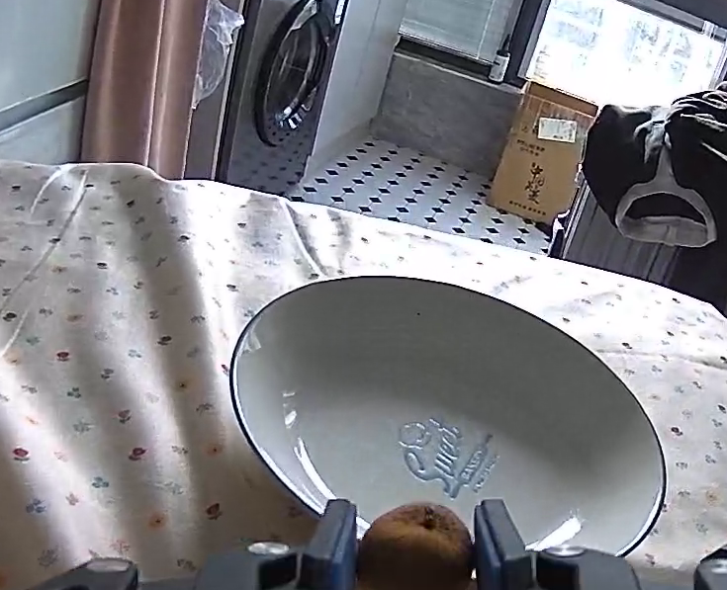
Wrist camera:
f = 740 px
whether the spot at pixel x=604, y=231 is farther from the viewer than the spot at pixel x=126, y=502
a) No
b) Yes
b
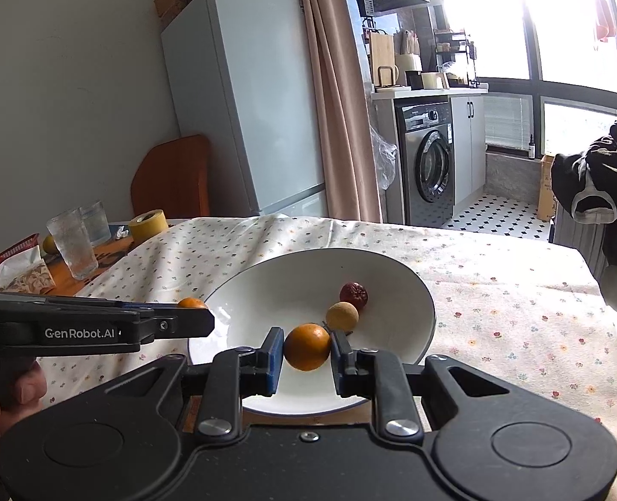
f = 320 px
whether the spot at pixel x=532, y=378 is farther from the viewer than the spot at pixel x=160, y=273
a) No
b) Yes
a
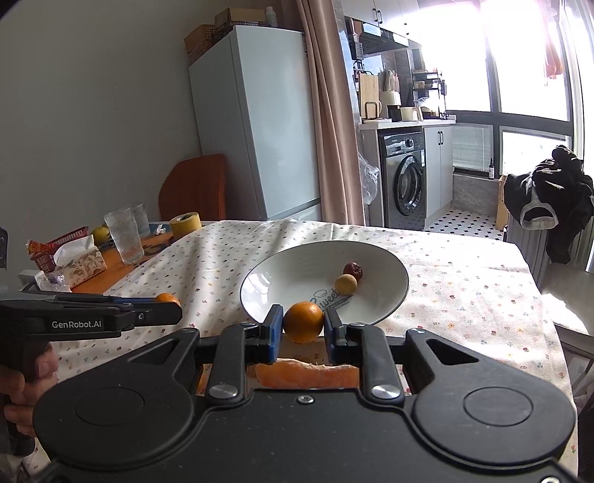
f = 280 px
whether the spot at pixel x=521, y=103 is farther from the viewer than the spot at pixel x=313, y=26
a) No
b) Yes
b
